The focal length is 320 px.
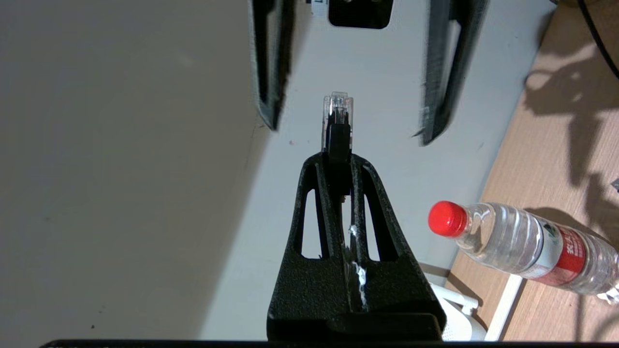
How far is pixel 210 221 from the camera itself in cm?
45.8

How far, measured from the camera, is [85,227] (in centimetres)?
42.8

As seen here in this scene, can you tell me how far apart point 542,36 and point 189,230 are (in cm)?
63.6

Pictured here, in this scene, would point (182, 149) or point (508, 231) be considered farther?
point (182, 149)

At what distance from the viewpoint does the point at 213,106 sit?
438 mm

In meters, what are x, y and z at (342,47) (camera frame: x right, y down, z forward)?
(0.043, -0.190, 0.456)

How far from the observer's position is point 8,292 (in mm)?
419

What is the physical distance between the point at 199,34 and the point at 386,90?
0.912 ft

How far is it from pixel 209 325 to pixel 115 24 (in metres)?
0.44

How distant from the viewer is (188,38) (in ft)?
1.38

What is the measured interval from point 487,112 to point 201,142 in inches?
17.79

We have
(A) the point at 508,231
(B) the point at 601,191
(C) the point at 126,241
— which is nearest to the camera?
(A) the point at 508,231

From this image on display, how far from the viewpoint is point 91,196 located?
42.4 centimetres

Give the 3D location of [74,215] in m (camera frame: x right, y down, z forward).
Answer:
(-0.327, 0.052, 0.422)

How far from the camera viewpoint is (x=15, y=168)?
39.8 centimetres

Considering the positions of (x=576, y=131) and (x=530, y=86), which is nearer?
(x=576, y=131)

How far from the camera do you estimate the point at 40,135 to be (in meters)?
0.40

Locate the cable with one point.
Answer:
(337, 121)
